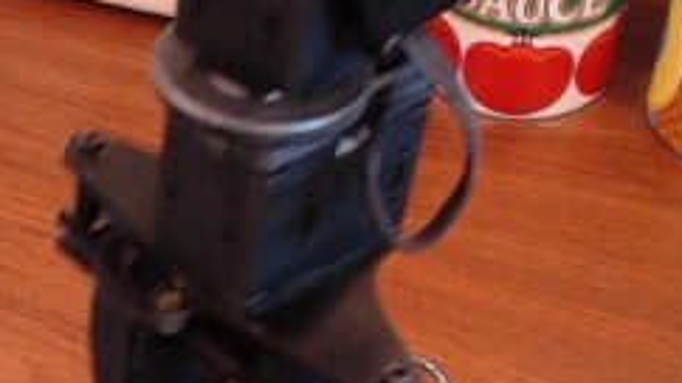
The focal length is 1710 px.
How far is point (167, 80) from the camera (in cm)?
30.6
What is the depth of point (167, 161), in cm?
33.0
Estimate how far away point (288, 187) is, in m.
0.317
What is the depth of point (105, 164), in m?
0.362
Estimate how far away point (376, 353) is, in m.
0.324
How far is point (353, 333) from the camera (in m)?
0.328
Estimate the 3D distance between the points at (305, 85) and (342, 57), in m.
0.011
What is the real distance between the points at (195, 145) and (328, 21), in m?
0.038
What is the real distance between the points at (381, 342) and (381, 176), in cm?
3.4
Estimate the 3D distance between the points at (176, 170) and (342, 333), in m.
0.045
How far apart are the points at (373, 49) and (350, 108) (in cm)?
1.3
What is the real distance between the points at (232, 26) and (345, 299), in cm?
6.3
